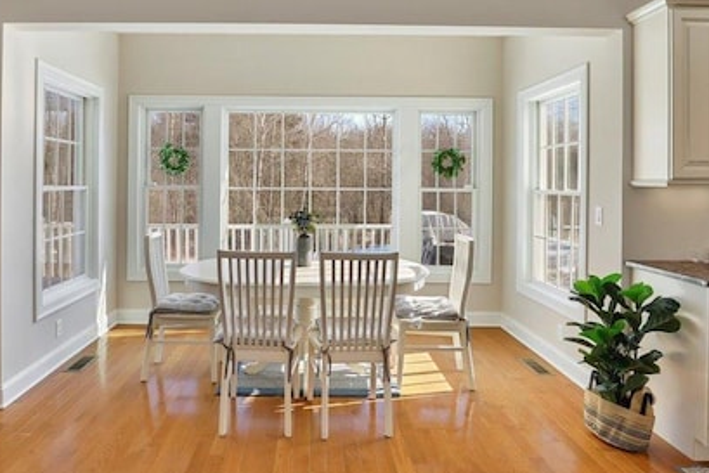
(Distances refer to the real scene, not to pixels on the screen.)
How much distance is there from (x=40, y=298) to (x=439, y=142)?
375 cm

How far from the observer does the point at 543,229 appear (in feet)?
18.0

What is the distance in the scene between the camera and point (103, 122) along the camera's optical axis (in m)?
5.48

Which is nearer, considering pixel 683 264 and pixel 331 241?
pixel 683 264

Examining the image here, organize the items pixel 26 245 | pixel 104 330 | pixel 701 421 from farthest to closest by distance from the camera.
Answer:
pixel 104 330
pixel 26 245
pixel 701 421

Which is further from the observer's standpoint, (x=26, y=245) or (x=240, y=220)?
(x=240, y=220)

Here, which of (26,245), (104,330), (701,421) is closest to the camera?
(701,421)

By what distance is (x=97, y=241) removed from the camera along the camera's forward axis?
218 inches

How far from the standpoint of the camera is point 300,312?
14.0 ft

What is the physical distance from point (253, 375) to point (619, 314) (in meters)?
2.39

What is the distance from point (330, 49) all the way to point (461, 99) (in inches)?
52.0

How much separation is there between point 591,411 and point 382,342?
1168 millimetres

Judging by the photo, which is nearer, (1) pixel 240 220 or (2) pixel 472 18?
(2) pixel 472 18

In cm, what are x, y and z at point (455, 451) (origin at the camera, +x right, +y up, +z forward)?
(50, -108, 344)

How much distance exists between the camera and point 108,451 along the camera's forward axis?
3281 millimetres

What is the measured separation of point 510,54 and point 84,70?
371 cm

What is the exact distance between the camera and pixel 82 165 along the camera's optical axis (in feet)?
17.6

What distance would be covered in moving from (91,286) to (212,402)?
6.50 feet

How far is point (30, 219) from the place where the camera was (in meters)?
4.12

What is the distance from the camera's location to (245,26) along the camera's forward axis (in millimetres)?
3747

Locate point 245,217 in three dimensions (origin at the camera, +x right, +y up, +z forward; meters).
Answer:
(-1.05, 0.18, 6.14)

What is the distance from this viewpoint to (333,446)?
3444 mm

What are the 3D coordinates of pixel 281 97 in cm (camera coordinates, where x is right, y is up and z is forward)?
(-69, 130, 597)
